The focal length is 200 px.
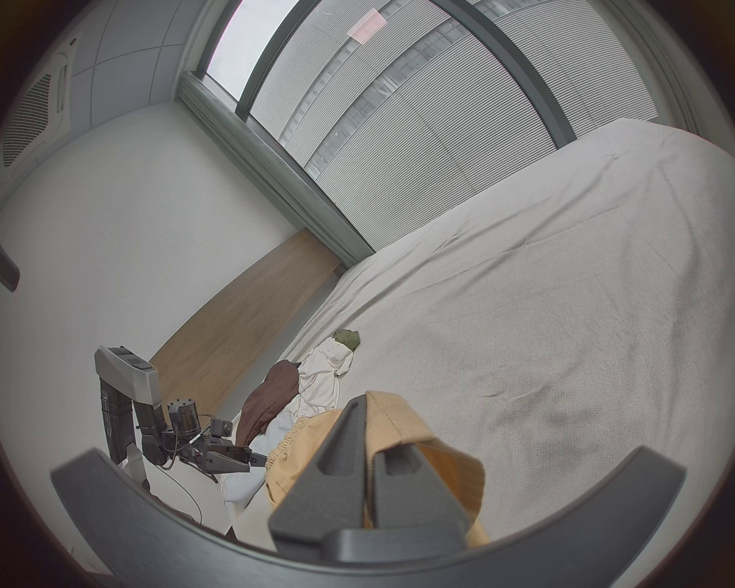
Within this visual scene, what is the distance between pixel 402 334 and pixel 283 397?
1.254 feet

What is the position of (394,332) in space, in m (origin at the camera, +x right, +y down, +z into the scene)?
(0.065, 0.090, 0.466)

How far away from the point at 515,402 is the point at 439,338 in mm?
179

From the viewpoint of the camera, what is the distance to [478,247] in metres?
0.471

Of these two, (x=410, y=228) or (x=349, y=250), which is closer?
(x=410, y=228)

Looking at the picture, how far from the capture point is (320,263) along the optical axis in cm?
139.8

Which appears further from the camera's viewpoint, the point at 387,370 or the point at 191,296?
the point at 191,296

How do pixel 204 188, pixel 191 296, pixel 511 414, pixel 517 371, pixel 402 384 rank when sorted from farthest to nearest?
pixel 204 188
pixel 191 296
pixel 402 384
pixel 517 371
pixel 511 414

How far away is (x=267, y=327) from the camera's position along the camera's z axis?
1.014 meters

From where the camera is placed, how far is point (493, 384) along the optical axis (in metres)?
0.210

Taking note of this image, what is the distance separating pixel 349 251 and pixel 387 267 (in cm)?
59.6

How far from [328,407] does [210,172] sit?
172.0cm

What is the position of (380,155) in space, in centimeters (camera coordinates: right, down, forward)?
(8.2, -83.6, 104.5)

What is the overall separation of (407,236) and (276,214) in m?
1.016

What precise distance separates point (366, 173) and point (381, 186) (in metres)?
0.130

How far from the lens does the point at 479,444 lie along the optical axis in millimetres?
168

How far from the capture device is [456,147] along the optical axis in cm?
85.7

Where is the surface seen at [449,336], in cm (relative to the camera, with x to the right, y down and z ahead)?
(14.5, 7.3, 33.0)

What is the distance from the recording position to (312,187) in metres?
1.307

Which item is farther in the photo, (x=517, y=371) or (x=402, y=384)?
(x=402, y=384)

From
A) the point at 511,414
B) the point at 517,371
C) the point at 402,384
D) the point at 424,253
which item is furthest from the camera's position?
the point at 424,253

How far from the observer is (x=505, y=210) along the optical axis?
1.657 ft

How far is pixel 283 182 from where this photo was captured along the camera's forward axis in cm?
118.7
